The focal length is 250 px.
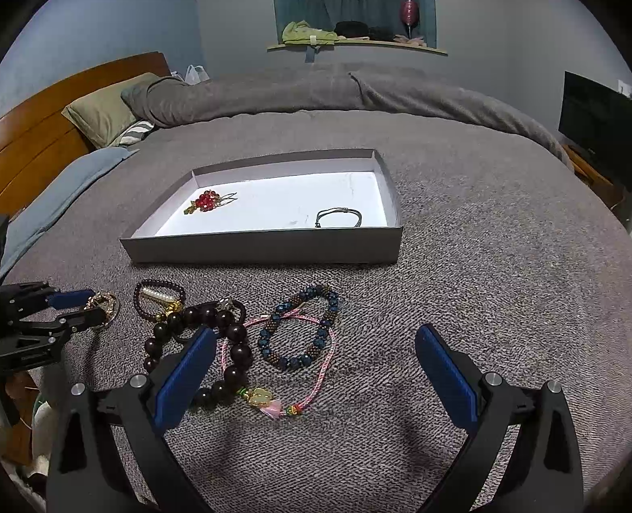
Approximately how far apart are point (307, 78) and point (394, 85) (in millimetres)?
307

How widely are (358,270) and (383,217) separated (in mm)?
80

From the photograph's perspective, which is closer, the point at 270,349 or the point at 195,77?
the point at 270,349

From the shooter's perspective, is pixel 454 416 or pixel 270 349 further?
pixel 270 349

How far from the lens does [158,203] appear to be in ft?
0.937

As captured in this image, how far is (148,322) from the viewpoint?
17.2 cm

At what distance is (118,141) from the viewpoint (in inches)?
30.12

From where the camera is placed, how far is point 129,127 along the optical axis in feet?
2.687

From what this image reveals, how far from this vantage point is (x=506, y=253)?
0.633ft

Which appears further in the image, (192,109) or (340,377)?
(192,109)

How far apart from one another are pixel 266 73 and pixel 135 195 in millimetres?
1054

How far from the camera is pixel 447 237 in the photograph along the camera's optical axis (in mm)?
217

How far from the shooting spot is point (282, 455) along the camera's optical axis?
0.378 feet

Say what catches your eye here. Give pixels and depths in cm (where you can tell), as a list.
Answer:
- folded duvet [316,93]: 67.6 cm
- blue bead bracelet [300,331]
- pink cord [322,376]

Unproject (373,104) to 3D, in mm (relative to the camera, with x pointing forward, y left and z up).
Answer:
(643, -177, 464)

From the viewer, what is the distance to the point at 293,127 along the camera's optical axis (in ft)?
1.862

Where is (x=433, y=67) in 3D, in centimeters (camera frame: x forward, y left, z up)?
(155.3, -105.6, 169.2)

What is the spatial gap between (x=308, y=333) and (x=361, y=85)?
0.765 meters
